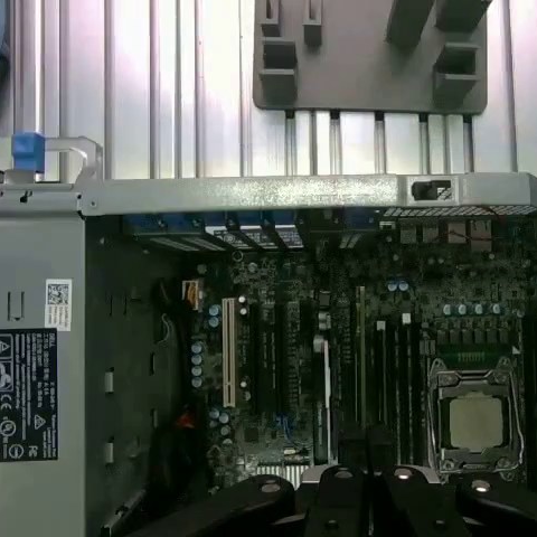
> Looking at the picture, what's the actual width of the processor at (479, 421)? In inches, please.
The physical width of the processor at (479, 421) comes out to 1.7 in.
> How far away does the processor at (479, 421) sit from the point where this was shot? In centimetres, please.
In this image, the depth of the processor at (479, 421) is roughly 35.8 cm.
